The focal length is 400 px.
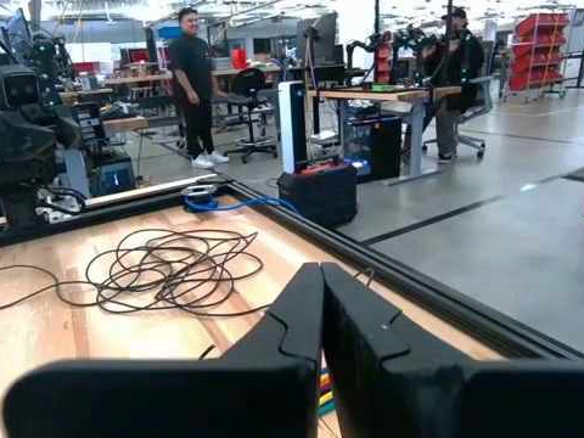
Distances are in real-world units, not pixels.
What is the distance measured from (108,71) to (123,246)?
4.353m

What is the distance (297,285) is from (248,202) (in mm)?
622

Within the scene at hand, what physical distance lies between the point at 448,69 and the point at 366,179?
1154 mm

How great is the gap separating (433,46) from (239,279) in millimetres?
3411

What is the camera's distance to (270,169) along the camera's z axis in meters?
3.875

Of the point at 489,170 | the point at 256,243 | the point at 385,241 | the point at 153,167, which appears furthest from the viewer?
the point at 153,167

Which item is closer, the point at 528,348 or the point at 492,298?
the point at 528,348

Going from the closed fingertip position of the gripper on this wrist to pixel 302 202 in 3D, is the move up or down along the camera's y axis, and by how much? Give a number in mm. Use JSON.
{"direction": "up", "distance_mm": 118}

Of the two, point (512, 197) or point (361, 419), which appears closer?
point (361, 419)

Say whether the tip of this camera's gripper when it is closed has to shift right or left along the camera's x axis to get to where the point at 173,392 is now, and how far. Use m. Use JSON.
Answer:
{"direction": "left", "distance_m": 0.019}

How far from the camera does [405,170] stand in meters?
3.596

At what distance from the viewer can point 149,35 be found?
14.330ft

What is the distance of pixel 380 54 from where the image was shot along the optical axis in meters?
3.349

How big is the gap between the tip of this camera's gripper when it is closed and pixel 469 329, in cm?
31.6

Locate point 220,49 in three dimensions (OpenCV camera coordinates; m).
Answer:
(-0.847, -2.018, 4.626)

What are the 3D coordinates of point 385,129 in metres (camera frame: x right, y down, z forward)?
(0.783, -0.753, 3.311)

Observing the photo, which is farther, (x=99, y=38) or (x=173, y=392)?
(x=99, y=38)

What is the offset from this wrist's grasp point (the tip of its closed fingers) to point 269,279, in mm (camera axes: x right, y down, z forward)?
(-36, 56, 374)

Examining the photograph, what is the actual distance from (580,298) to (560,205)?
1192 millimetres

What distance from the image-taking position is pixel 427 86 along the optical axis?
3.179 meters

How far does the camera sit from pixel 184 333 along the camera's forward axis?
395 mm

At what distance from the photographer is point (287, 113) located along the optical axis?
2.483 m

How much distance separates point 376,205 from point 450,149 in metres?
1.256

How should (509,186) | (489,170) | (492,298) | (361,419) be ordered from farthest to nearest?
(489,170)
(509,186)
(492,298)
(361,419)

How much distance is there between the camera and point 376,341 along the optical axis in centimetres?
6.4

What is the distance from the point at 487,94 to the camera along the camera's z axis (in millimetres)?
3675

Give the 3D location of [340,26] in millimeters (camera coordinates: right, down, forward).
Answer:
(512, -2057, 4167)
